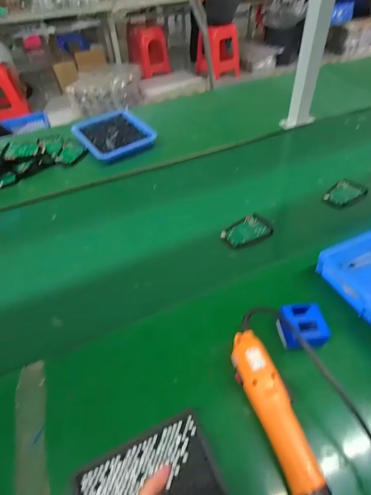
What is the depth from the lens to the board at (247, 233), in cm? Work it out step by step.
Edges: (225, 243), (268, 220)
True size across the line of sight ~ 9.5 cm
Apparent size = sqrt((268 - 225)**2 + (243 - 220)**2) = 49 px
Focal length ~ 280 px
Depth = focal length * true size / apparent size = 280 * 9.5 / 49 = 54.3 cm
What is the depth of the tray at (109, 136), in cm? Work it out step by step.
Edges: (71, 128), (156, 137)
True size across the line of sight ~ 24.4 cm
Apparent size = sqrt((156 - 71)**2 + (137 - 128)**2) = 85 px
Depth = focal length * true size / apparent size = 280 * 24.4 / 85 = 80.4 cm
